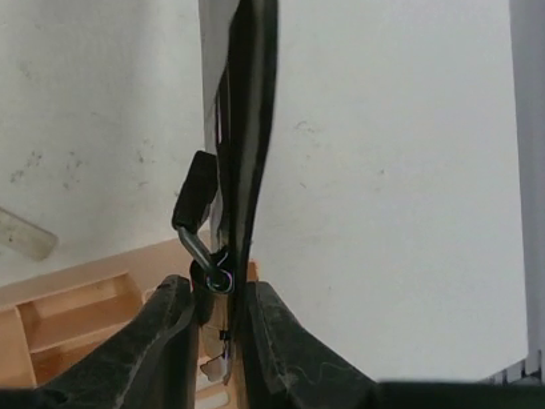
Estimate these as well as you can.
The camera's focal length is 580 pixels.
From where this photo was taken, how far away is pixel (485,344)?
~65.9 centimeters

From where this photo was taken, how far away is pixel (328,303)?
~55.1 centimeters

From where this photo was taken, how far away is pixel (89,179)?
~43.0 centimeters

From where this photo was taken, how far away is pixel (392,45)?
~52.4 centimeters

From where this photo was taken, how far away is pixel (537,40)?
~59.9 centimeters

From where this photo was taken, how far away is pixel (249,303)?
~11.7 centimeters

